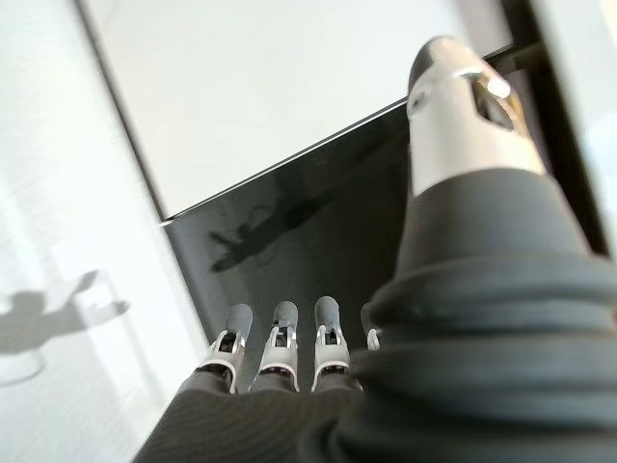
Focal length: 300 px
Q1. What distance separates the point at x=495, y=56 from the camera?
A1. 0.242 m

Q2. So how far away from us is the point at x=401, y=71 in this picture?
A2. 0.287 m

